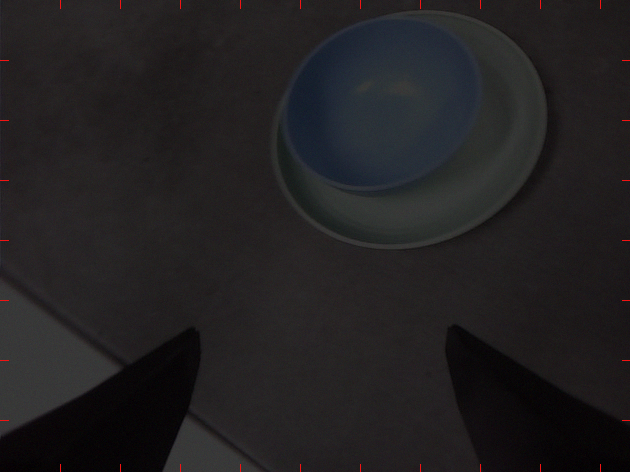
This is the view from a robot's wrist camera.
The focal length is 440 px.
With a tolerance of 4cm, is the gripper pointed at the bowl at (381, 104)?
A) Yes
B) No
B
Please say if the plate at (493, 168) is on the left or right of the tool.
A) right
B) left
A
